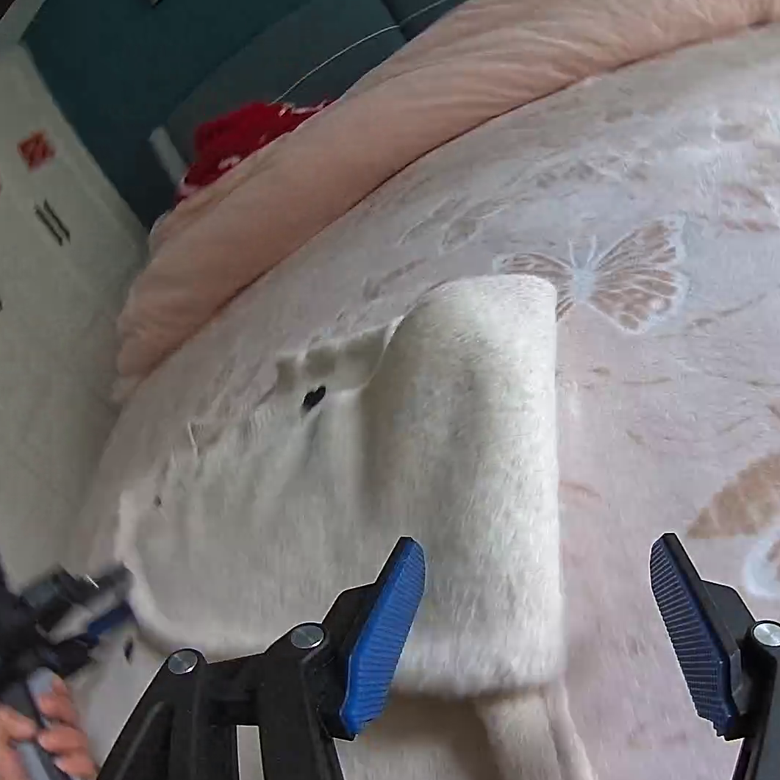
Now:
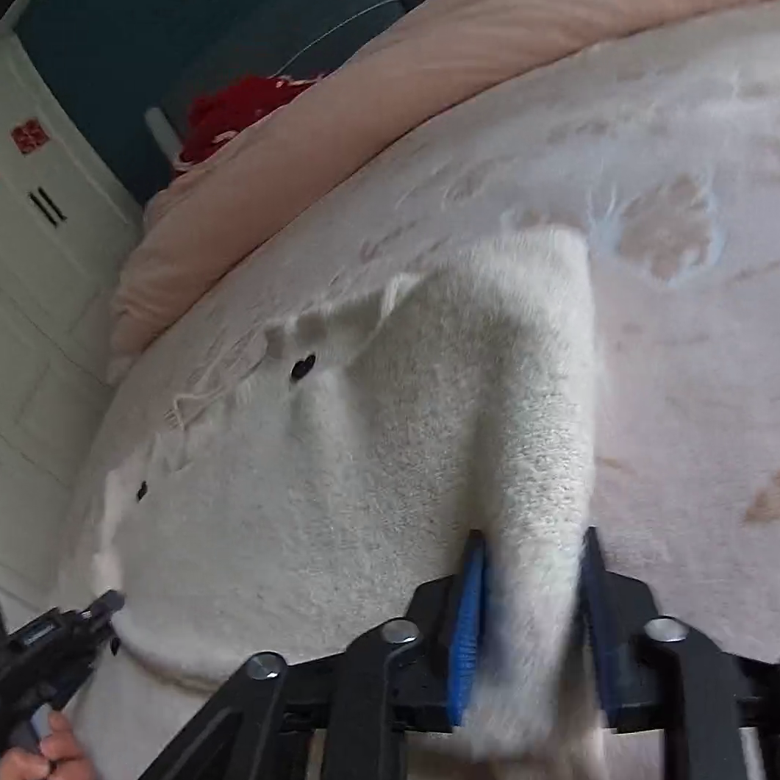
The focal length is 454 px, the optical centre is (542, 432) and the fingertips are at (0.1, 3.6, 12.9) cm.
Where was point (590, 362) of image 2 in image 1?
[552, 395]
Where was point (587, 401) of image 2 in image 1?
[549, 432]
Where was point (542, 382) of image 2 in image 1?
[508, 414]
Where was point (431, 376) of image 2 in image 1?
[422, 409]
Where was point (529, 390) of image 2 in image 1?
[497, 421]
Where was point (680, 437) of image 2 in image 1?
[638, 466]
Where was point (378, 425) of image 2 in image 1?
[380, 452]
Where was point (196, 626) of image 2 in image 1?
[221, 619]
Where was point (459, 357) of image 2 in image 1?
[444, 391]
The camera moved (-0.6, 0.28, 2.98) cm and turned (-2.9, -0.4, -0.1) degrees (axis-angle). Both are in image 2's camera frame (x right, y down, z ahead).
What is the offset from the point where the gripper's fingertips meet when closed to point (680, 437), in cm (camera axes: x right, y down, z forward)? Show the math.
Match in image 1: (638, 466)
Lens distortion: small
Without the rotation = (638, 466) rotated by (2.9, 0.4, 0.1) degrees = (641, 443)
Shift in x = 641 − 680 = -39 px
Pixels from centre = 641 − 542 = 99 px
Depth = (focal length × move right − pixels from centre × move ahead) ÷ shift = (454 × (-0.6) − 99 × 2.98) ÷ (-39) = (-272.4 − 295.02) ÷ (-39) = -567.42 ÷ (-39) = 14.5 cm
Right of the camera = (x − centre x) × depth ÷ focal length = (680 − 542) × 14.5 ÷ 454 = 4.4 cm
Down from the camera = (y − centre y) × depth ÷ focal length = (437 − 432) × 14.5 ÷ 454 = 0.2 cm
Offset = (right, down, depth) − fingertips = (4.4, 0.2, 14.5) − (0.1, 3.6, 12.9) = (4.3, -3.4, 1.6) cm
If I closed now, would that point be between the fingertips? no
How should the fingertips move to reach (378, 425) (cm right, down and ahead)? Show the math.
Match in image 1: (380, 452)
Lens distortion: small
Without the rotation = (380, 452) rotated by (2.9, 0.4, 0.1) degrees = (384, 429)
Shift in x = 384 − 378 = 6 px, too small to triangulate
Depth ≈ 17.3 cm
Right of the camera ≈ -6.5 cm
Down from the camera ≈ -0.3 cm
Offset = (right, down, depth) − fingertips = (-6.5, -0.3, 17.3) − (0.1, 3.6, 12.9) = (-6.6, -3.9, 4.4) cm
If I closed now, would that point be between the fingertips? no
